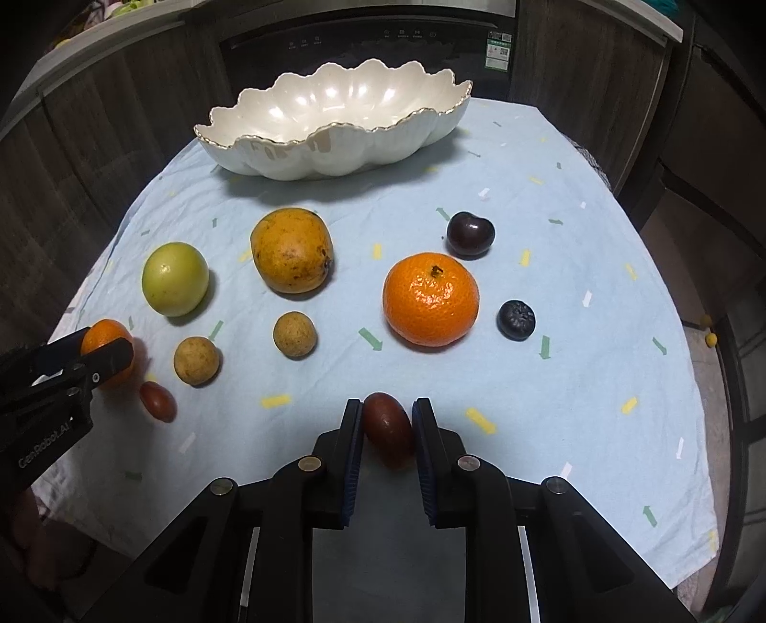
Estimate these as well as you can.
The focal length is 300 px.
**Which is farther from the spot the photo was taken from, the white scalloped bowl or the small dark red oval fruit at x=387, y=427?**
The white scalloped bowl is more distant.

**Can you estimate how wide the small dark red oval fruit at x=387, y=427 actually is? [inches]**
I'd put it at 0.7 inches.

**How far apart, point to point, are the small dark red oval fruit at x=387, y=427 and the white scalloped bowl at x=291, y=118? [inches]**
That's roughly 14.9 inches.

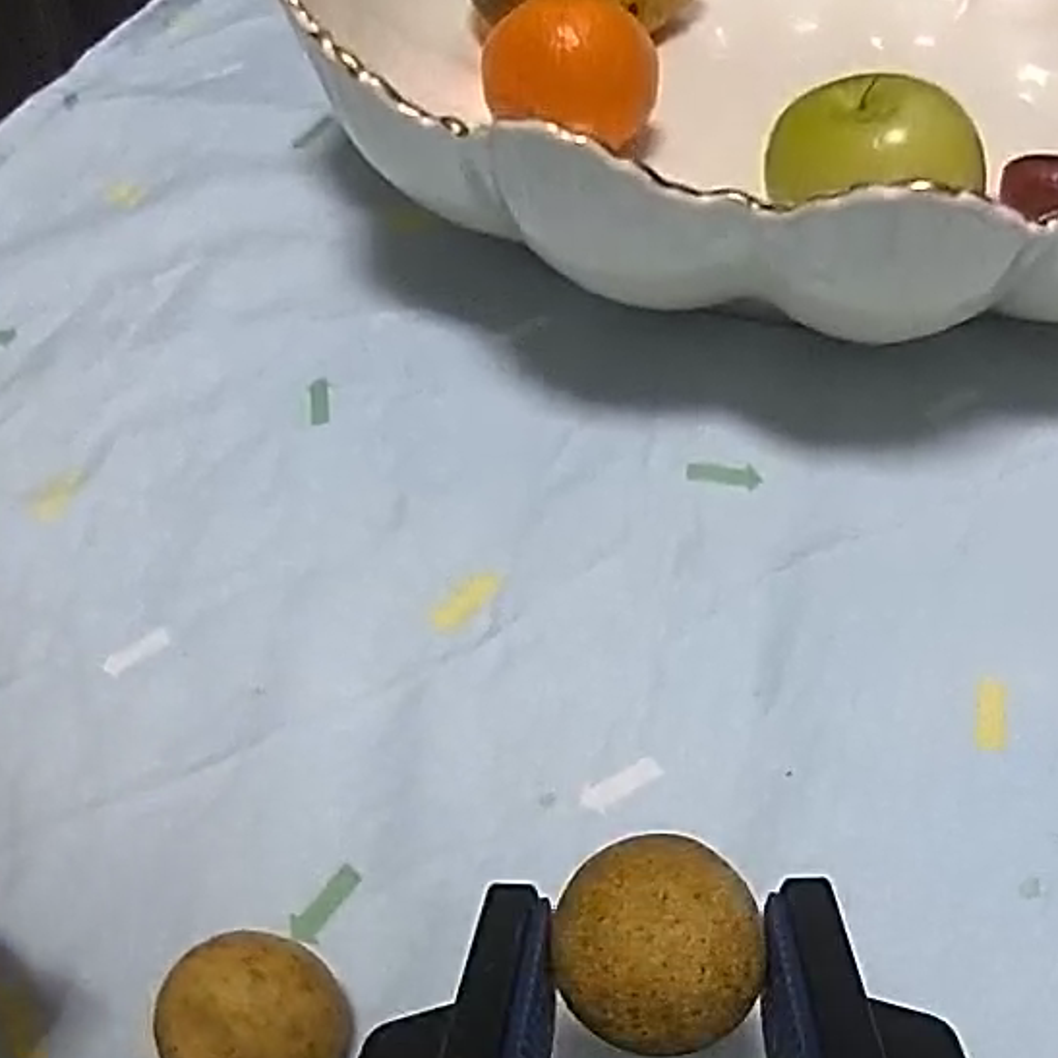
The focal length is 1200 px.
**Can you estimate how wide the smaller round speckled yellow-brown fruit at x=652, y=927 actually is? [inches]**
I'd put it at 0.8 inches.

